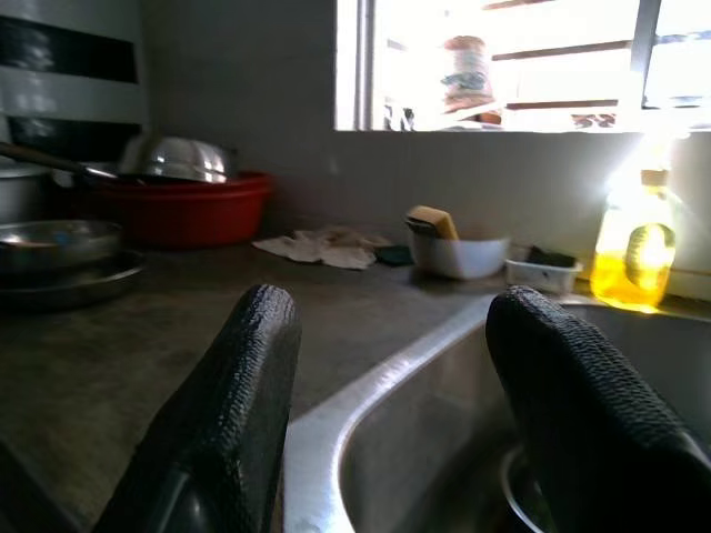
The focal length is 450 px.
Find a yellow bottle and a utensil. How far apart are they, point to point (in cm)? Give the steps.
Yellow bottle: pixel (636, 249), depth ≈ 50.0 cm
Utensil: pixel (100, 282), depth ≈ 47.1 cm
Gap in the image plane ≈ 57.8 cm
Depth gap = 50.0 - 47.1 = 2.9 cm
Distance = √(gap in the image plane² + depth gap²) = √(57.8² + 2.9²) = 57.9 cm
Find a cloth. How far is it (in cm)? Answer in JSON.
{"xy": [337, 247], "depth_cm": 75.1}
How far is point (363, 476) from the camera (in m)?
0.279
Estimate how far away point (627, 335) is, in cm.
51.9
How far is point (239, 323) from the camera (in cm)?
8.2
